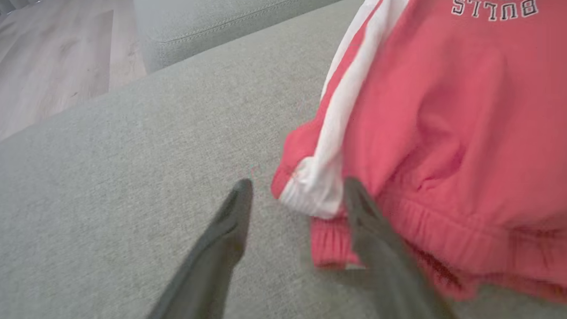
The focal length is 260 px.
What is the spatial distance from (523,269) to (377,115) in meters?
0.081

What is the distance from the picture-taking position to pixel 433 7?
0.199 metres

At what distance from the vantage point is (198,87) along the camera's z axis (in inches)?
9.11

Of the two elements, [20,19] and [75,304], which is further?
[20,19]

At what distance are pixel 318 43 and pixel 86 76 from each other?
4.416 feet

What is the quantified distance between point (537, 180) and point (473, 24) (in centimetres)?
14.6

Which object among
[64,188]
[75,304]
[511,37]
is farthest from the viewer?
[64,188]

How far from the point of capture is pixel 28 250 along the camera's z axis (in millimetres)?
156

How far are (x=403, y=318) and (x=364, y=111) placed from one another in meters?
0.091

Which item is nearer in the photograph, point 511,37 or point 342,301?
point 342,301

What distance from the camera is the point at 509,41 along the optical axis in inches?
5.98

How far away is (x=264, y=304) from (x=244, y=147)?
0.091 meters

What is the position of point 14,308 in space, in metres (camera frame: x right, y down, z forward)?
(-0.141, 0.078, 0.133)

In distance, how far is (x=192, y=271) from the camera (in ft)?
0.218

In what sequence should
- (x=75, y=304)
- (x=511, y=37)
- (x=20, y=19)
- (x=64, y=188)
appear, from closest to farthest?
(x=75, y=304)
(x=511, y=37)
(x=64, y=188)
(x=20, y=19)

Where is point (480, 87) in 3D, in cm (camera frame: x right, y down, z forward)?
(9.1, -3.4, 11.5)

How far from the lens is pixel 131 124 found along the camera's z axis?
21.8 cm

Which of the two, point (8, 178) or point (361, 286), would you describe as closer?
point (361, 286)

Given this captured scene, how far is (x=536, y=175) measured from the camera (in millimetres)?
85

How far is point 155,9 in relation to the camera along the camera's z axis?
1.612ft

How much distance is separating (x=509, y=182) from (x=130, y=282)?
0.550 ft

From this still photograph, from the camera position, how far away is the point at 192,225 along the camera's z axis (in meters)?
0.139

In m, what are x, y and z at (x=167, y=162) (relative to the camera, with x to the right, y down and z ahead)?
(-0.076, 0.002, 0.175)
